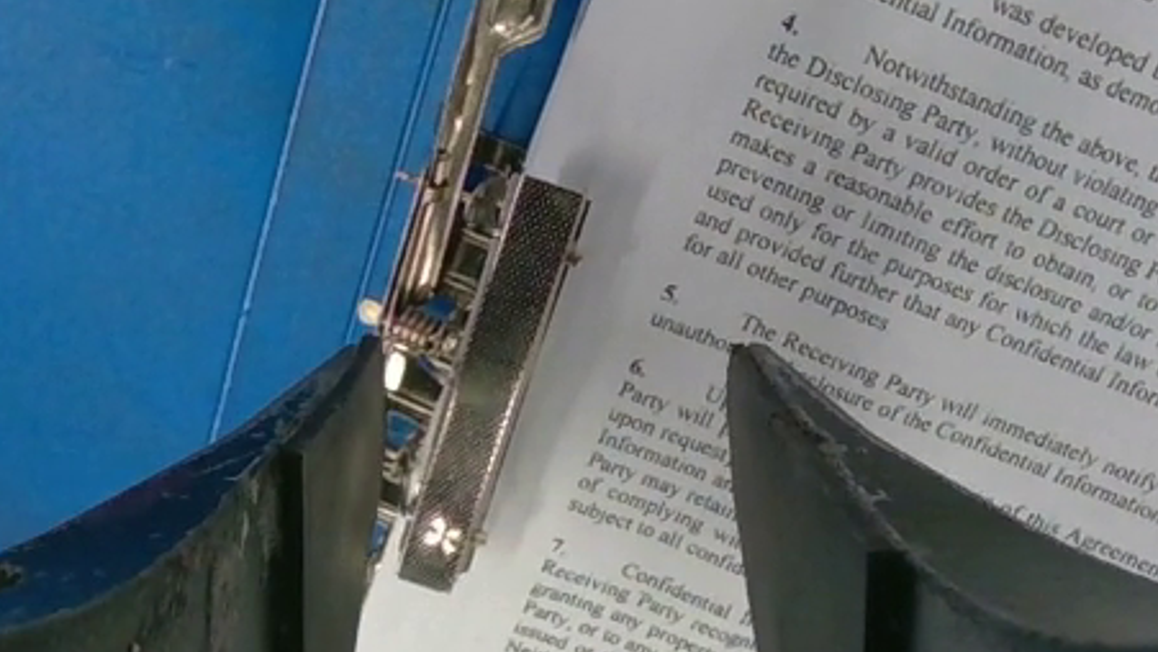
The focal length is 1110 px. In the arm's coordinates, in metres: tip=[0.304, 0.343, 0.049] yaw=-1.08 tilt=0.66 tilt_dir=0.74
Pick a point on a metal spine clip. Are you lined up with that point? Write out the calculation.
Metal spine clip: at (476, 275)
Going straight down, the gripper lands at: (594, 293)
Gap right in the picture ≈ -0.016 m
Gap up in the picture ≈ 0.006 m
Picture right, in the arm's axes = (cos(yaw), sin(yaw)) = (cos(-1.08), sin(-1.08)) = (0.471, -0.882)
Picture up, in the arm's axes = (-sin(yaw), cos(yaw)) = (0.882, 0.471)
Move = gap right × picture right + gap up × picture up = -0.016 × (0.471, -0.882) + 0.006 × (0.882, 0.471) = (-0.002, 0.017) m
New position = tip + move = (0.304, 0.343) + (-0.002, 0.017) = (0.302, 0.360) m
Distance to move = √((-0.002)² + 0.017²) = 0.017 m
Lined up (within 0.02 m)? 0.017 < 0.02, so yes
